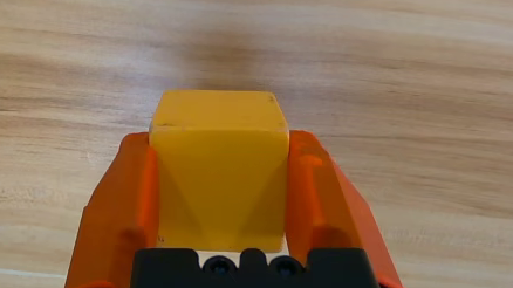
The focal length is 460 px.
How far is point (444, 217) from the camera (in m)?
0.249
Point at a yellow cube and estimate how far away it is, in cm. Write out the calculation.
Pixel: (219, 143)
Opposite edges: (160, 169), (286, 171)
Size in the image = √((286 − 160)² + (171 − 169)²) = 126 px
Physical size ≈ 3.7 cm
Distance from the camera = focal length × physical size / size in the image = 460 × 3.7 / 126 = 13.5 cm
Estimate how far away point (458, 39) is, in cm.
22.3
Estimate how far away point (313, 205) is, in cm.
10.9
